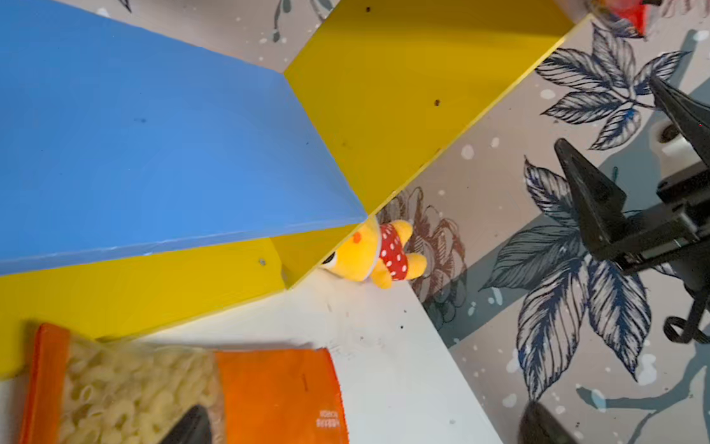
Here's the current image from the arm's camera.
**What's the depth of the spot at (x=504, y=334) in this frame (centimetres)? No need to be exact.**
Close to 74 cm.

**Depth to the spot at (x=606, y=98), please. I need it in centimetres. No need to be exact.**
The spot at (x=606, y=98) sits about 62 cm away.

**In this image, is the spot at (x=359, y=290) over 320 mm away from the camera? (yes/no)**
yes

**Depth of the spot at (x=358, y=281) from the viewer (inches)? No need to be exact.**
Estimated at 25 in.

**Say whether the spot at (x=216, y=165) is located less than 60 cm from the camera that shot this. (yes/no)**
yes

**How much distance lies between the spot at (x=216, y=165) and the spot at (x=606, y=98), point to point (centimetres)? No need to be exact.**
About 57 cm, straight-line.

